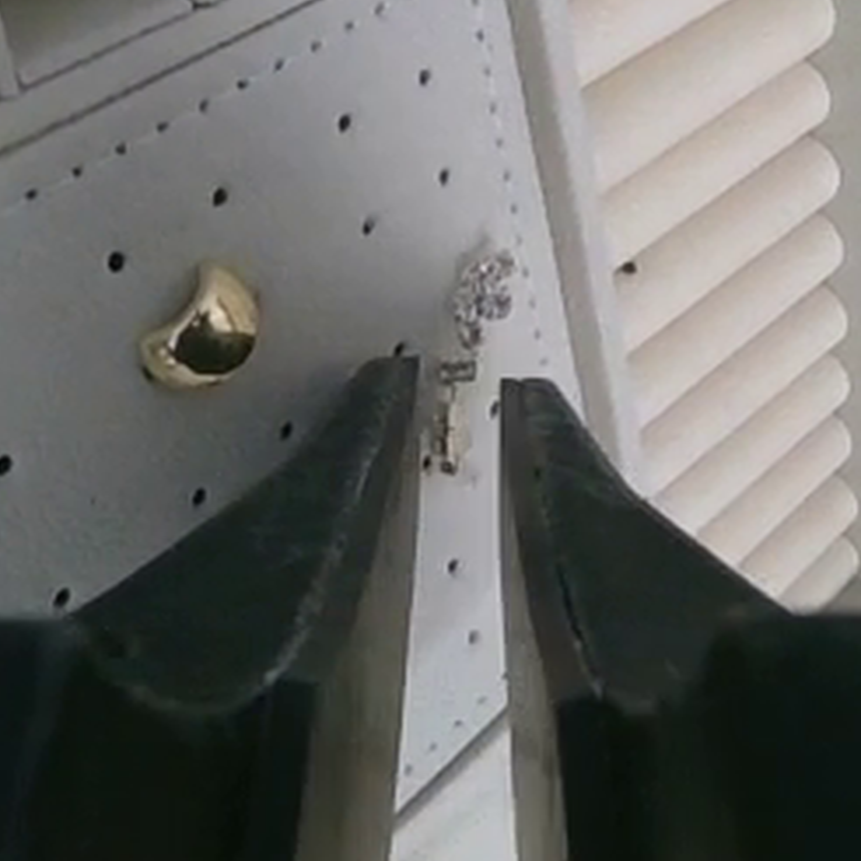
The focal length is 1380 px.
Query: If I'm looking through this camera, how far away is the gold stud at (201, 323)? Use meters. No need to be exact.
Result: 0.13 meters
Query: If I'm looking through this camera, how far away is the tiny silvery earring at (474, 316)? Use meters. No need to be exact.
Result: 0.16 meters
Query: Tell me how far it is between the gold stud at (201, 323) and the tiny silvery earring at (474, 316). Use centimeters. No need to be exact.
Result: 4 centimeters
